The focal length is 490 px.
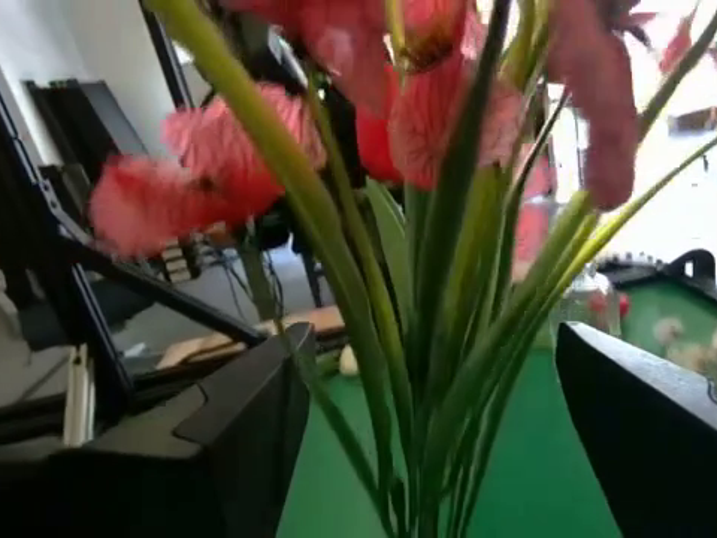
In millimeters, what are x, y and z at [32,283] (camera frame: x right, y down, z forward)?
(-1491, 65, 2353)

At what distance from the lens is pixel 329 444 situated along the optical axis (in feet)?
1.561

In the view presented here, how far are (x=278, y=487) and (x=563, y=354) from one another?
0.213 feet

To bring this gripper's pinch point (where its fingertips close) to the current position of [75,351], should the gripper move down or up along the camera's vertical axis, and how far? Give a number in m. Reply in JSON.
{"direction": "down", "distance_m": 0.080}

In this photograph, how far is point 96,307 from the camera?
1.973 feet

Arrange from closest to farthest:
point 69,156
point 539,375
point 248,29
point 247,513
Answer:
point 247,513 → point 248,29 → point 539,375 → point 69,156

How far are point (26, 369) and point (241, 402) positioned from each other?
3395 mm

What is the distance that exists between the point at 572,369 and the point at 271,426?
0.207 feet

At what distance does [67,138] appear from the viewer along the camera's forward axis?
3.726 metres

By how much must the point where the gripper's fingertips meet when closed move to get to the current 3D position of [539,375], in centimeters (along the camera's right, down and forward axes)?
(17.0, 9.5, 38.5)

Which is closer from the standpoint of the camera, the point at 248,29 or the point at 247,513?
the point at 247,513

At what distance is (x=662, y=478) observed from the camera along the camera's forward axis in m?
0.070

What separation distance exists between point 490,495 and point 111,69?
480.1 cm

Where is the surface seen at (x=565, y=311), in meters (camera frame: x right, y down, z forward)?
(0.194, 0.040, 0.438)

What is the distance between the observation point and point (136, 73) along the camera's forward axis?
4239 millimetres

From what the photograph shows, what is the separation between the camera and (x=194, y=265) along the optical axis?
1787mm

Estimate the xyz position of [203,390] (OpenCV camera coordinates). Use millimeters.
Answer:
(-23, 18, 74)

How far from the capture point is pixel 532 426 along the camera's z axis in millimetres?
424

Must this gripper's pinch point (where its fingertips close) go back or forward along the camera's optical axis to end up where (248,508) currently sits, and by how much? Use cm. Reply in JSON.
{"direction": "back", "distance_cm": 3.9}

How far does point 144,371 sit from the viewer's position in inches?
27.64

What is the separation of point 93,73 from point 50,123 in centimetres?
78.4

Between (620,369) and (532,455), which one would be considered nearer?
(620,369)

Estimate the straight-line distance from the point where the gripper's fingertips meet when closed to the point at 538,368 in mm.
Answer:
446

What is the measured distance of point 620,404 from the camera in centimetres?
8.1

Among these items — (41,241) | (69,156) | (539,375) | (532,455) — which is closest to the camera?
(532,455)
